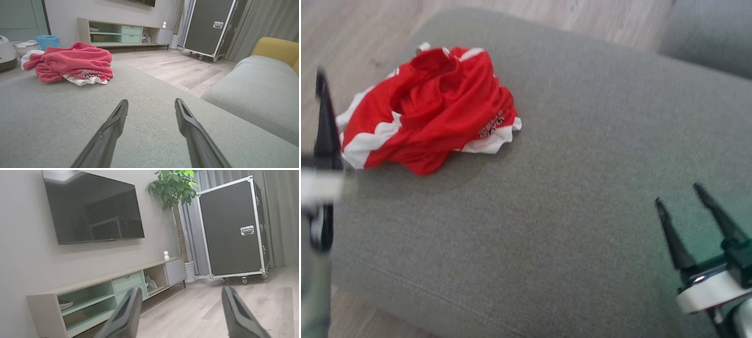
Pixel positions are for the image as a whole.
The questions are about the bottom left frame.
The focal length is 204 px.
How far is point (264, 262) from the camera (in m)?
2.579
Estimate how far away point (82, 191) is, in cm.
206.1
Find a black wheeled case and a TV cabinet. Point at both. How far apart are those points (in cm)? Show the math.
Black wheeled case: at (232, 228), depth ≈ 261.2 cm
TV cabinet: at (100, 296), depth ≈ 198.5 cm
Offset in the image plane ≈ 166.2 cm
Depth offset = 261.2 - 198.5 = 62.7 cm
Straight-line distance = √(offset in the image plane² + depth offset²) = √(166.2² + 62.7²) = 177.6 cm
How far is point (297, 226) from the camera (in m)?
3.242
